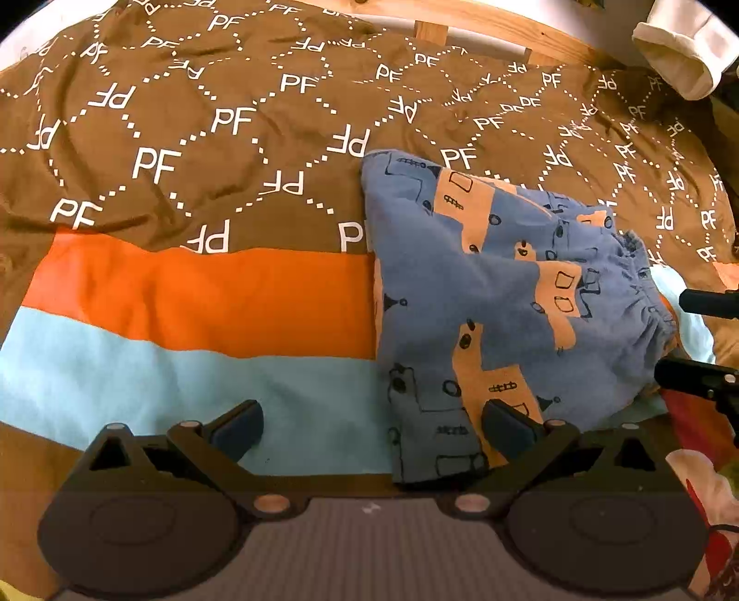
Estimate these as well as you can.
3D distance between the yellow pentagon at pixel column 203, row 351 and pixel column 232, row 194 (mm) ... not in frame
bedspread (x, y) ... column 194, row 153
